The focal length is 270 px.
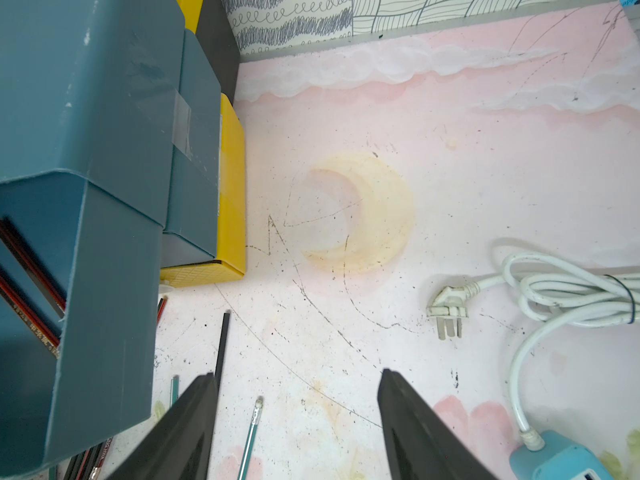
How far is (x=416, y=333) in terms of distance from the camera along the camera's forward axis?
285 mm

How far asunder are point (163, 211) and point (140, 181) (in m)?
0.024

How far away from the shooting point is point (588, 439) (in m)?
0.247

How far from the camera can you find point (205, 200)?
0.233m

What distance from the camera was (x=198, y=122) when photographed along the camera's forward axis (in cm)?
23.8

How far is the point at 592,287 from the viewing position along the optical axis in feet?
0.877

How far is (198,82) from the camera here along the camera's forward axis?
24.9 centimetres

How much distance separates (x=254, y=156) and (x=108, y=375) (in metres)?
0.311

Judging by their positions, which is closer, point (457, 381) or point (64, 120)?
point (64, 120)

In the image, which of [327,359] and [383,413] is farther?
[327,359]

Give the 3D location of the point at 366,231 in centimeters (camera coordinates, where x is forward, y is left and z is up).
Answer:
(32.5, -5.3, 1.0)

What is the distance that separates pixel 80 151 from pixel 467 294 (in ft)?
1.023

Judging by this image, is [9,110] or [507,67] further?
[507,67]

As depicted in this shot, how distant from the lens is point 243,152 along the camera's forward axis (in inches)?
14.25

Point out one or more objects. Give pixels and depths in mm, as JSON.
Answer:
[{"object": "drawer", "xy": [39, 125], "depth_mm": 122}]

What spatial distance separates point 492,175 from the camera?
32.9 cm

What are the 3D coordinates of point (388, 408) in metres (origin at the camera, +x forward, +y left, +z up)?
(0.091, -0.022, -0.051)

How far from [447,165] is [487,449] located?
26.8 centimetres
